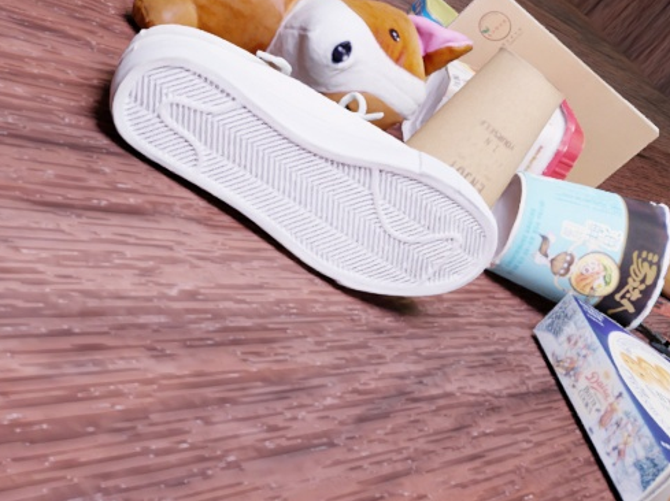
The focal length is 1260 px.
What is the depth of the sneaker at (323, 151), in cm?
72.3
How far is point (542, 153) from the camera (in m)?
1.00
